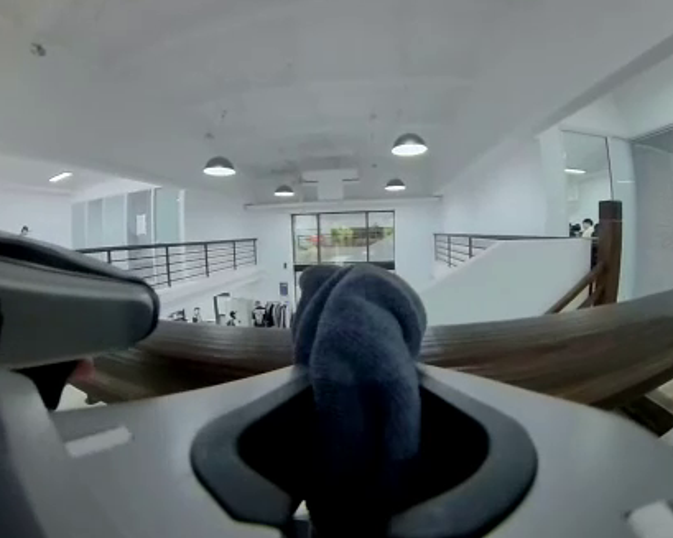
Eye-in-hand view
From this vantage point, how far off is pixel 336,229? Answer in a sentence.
The range from the camera to pixel 336,229 is 803.1 cm.
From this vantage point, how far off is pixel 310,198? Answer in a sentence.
The range from the camera to pixel 310,198 is 748.7 cm.
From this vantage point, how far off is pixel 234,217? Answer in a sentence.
The range from the camera to pixel 234,217 is 711.5 cm.
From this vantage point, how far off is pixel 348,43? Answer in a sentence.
The range from the camera to pixel 348,43 is 238.5 cm.
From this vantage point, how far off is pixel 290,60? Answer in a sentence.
The range from the camera to pixel 290,60 is 269.8 cm.
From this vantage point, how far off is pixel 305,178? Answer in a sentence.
The range from the camera to pixel 305,178 is 591.8 cm.
